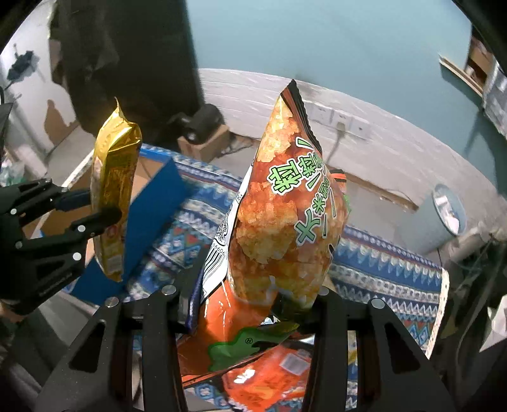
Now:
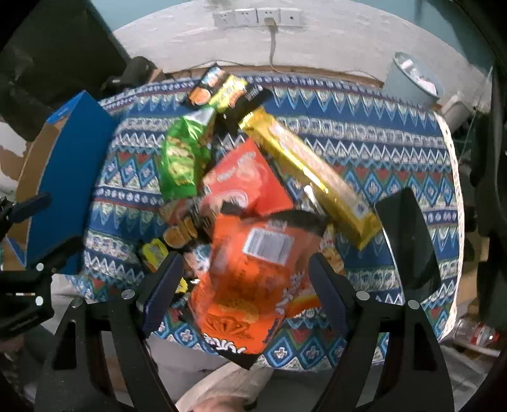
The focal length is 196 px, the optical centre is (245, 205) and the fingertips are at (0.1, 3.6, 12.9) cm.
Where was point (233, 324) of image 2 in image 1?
[254, 398]
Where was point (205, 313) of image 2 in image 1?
[240, 388]
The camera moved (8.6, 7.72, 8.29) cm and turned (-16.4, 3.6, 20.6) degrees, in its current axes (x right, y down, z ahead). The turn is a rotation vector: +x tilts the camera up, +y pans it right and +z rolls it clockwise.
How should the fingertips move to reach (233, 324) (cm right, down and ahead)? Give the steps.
Same point in image 1: (254, 398)
Lens distortion: too large to triangulate
Depth by eye ≈ 13.6 cm
Right of the camera ≈ -1.0 cm
Down from the camera ≈ 9.6 cm
From the fingertips = (right, down, depth) − fingertips = (-1.0, 9.6, 13.6) − (0.1, 3.6, 12.9) = (-1.1, 6.0, 0.7) cm
Between the fingers? no
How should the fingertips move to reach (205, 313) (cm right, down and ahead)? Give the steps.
Same point in image 1: (240, 388)
Lens distortion: too large to triangulate
Depth by eye ≈ 13.8 cm
Right of the camera ≈ -3.2 cm
Down from the camera ≈ 8.8 cm
From the fingertips = (right, down, depth) − fingertips = (-3.2, 8.8, 13.8) − (0.1, 3.6, 12.9) = (-3.3, 5.2, 0.9) cm
Between the fingers? no
